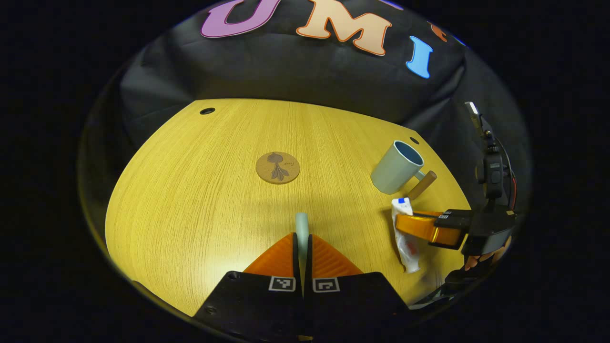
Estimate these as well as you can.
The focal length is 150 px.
| grip width for the round cork coaster | 3.1 in |
